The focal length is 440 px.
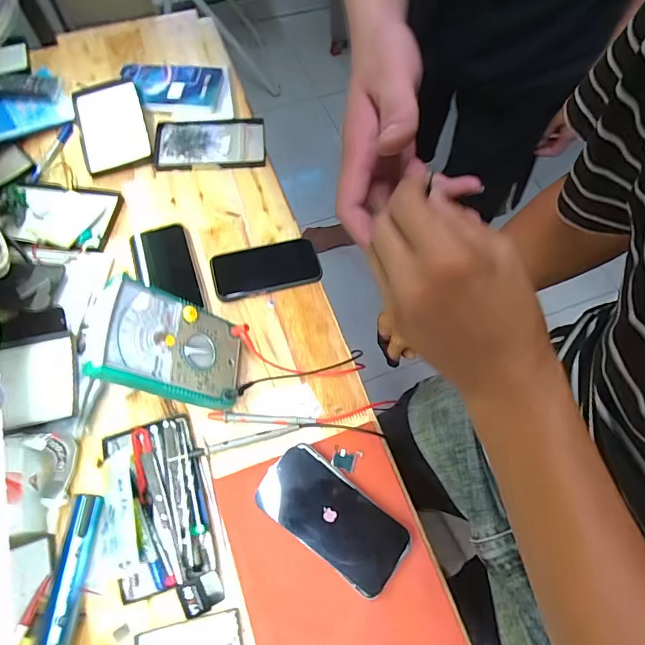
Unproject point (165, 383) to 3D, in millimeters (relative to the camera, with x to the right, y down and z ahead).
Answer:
(-162, 63, 455)

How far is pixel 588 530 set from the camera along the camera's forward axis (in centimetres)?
20.7

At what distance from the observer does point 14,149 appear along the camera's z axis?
0.73 m

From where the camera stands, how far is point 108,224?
66.4 cm

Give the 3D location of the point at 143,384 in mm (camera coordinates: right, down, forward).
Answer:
(-180, 62, 444)

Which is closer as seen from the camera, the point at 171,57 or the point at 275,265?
the point at 275,265

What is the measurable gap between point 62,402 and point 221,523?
222 millimetres

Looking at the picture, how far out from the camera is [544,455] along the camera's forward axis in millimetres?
218

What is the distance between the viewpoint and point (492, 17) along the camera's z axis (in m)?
0.66

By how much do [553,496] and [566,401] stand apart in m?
0.05

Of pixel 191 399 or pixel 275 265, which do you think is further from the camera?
pixel 275 265

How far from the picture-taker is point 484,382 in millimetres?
232

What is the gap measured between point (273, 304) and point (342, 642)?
0.39 m

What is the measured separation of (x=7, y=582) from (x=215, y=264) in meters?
0.42

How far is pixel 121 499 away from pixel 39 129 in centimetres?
65.2

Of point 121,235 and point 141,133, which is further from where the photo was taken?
point 141,133

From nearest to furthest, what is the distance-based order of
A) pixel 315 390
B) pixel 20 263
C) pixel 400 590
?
pixel 400 590 < pixel 315 390 < pixel 20 263

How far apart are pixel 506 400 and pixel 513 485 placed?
0.04 metres

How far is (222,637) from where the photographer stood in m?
0.44

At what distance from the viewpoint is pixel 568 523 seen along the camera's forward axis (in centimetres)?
21.0

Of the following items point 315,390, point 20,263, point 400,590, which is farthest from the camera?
point 20,263

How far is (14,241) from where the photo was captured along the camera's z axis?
2.073 feet

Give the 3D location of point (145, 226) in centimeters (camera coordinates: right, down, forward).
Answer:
(-26.2, -14.2, 65.5)
